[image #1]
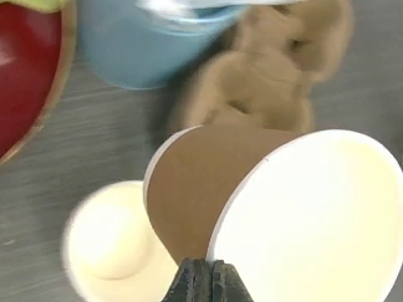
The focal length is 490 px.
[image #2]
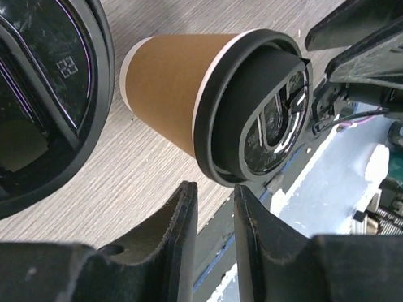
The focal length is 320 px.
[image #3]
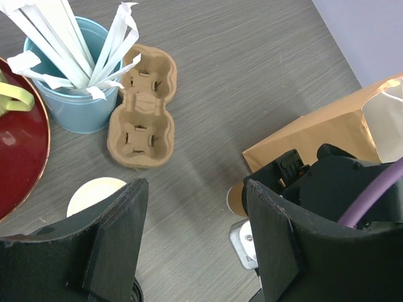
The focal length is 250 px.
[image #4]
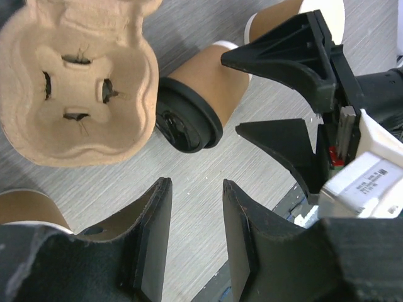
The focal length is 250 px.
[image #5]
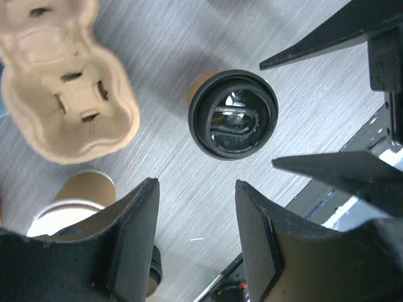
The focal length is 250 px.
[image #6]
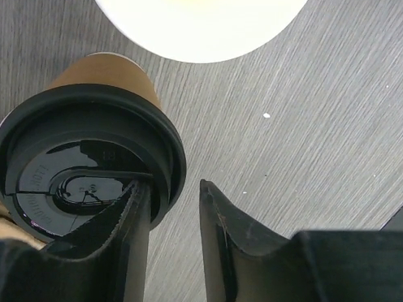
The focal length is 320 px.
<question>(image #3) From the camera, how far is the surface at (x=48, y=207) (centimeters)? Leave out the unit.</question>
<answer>37.8</answer>
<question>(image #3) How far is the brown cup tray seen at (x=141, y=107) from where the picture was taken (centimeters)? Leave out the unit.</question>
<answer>40.7</answer>
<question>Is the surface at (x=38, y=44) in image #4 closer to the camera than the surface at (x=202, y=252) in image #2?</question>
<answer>Yep</answer>
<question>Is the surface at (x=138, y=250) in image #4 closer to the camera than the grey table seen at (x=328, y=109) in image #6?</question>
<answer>Yep</answer>
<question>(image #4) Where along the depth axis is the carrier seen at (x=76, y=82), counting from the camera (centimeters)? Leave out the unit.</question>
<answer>20.2</answer>
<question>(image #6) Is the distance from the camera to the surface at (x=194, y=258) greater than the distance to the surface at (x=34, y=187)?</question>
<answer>Yep</answer>
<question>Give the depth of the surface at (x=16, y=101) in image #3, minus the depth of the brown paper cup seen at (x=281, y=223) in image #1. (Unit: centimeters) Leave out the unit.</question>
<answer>13.4</answer>
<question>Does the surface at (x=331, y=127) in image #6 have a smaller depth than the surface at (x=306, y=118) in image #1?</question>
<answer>Yep</answer>
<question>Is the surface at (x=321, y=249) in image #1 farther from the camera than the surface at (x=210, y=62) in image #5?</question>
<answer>Nope</answer>
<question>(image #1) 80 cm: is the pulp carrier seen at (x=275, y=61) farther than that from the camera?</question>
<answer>Nope</answer>
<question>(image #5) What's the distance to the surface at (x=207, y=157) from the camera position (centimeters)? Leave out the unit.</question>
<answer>36.4</answer>
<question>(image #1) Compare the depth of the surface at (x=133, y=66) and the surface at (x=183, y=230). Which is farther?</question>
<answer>surface at (x=133, y=66)</answer>
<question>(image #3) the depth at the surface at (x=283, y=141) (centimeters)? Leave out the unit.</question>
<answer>41.1</answer>
